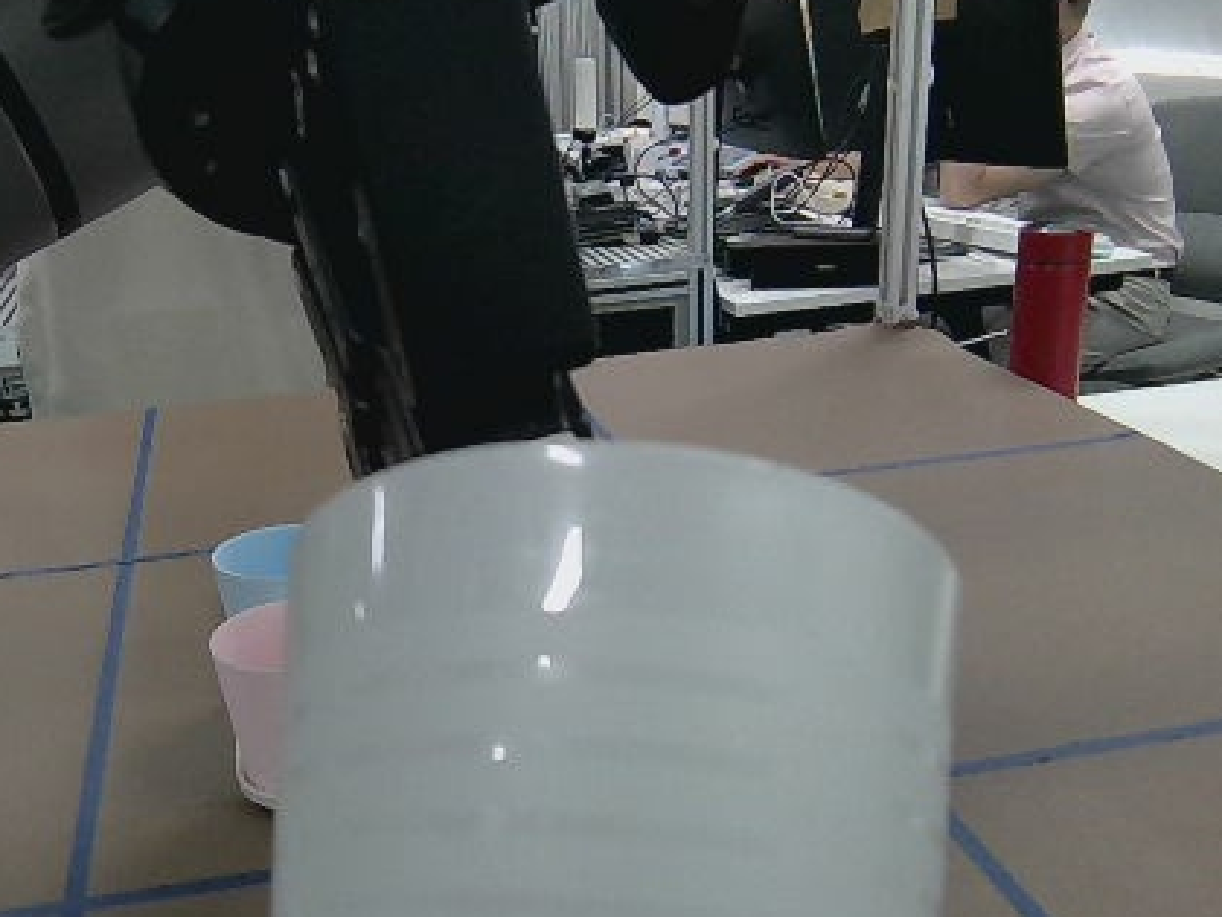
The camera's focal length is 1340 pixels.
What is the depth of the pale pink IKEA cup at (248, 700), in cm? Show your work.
Actual size ≈ 9.3 cm
Opposite edges: (248, 609), (248, 796)
Size in the image = 796 - 609 = 187 px
Depth = focal length * actual size / size in the image = 1340 * 9.3 / 187 = 66.6 cm
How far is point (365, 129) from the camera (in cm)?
22.1
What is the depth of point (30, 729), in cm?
75.5
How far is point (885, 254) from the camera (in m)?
1.400
